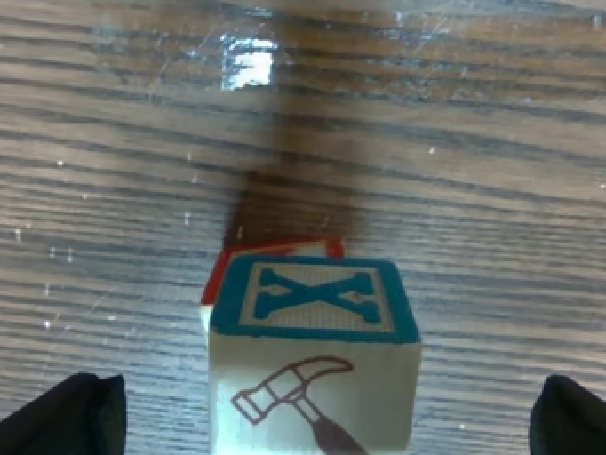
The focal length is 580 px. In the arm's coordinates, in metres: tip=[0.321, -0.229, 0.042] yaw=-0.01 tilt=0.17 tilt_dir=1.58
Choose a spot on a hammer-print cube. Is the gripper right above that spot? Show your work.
Hammer-print cube: pixel (315, 336)
Spot straight below the gripper: (301, 408)
Gap right in the image: about 0.002 m
Gap up in the image: about 0.017 m
Image right, in the arm's axes = (cos(yaw), sin(yaw)) = (cos(-0.01), sin(-0.01)) = (1.000, -0.010)
Image up, in the arm's axes = (-sin(yaw), cos(yaw)) = (0.010, 1.000)
Move = gap right * image right + gap up * image up = 0.002 * (1.000, -0.010) + 0.017 * (0.010, 1.000) = (0.002, 0.017) m
Goal = tip + move = (0.321, -0.229) + (0.002, 0.017) = (0.323, -0.212) m
Length of the move = sqrt(0.002^2 + 0.017^2) = 0.017 m
Lined up (within 0.02 m)? 0.017 < 0.02, so yes
